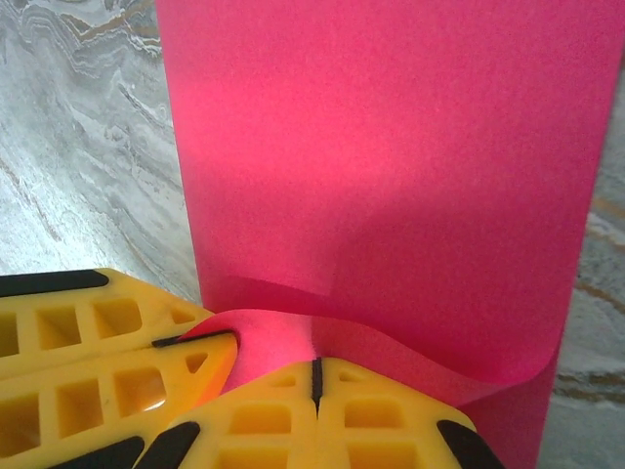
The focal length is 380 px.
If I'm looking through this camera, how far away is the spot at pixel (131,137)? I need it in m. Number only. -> 0.127
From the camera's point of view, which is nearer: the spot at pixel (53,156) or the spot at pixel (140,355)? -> spot at pixel (140,355)
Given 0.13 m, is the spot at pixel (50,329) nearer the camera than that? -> yes
